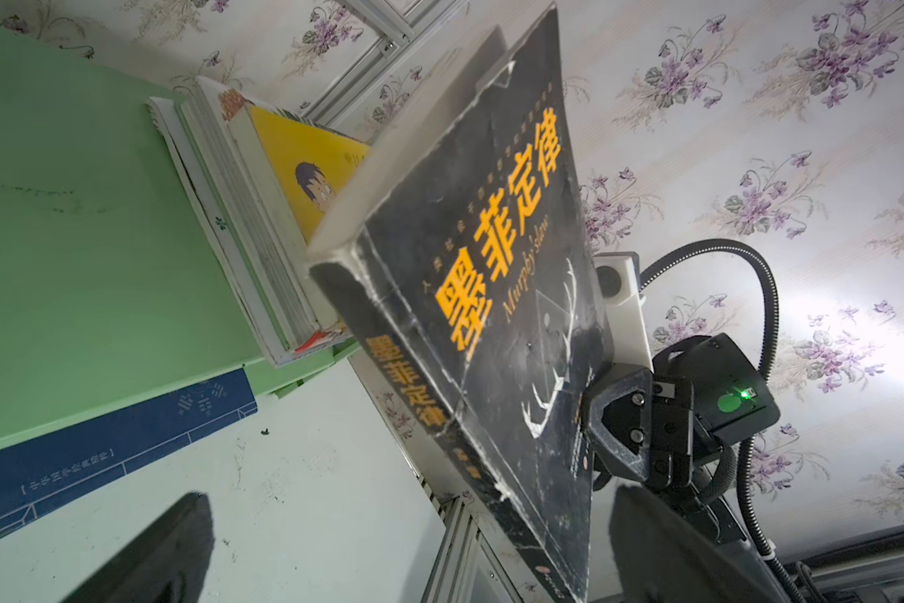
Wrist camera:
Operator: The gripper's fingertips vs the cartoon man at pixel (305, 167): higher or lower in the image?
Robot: lower
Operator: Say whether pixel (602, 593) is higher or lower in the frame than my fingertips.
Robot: lower
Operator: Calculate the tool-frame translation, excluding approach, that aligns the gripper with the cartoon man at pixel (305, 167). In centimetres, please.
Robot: left: 7.7 cm; up: 2.1 cm
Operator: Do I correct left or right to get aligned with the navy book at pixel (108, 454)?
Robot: left
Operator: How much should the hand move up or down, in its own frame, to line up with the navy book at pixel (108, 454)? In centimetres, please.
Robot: down: 13.4 cm
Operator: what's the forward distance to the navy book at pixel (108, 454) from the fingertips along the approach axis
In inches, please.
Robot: 5.2 in
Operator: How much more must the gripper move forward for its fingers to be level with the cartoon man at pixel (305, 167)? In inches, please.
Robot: 8.9 in
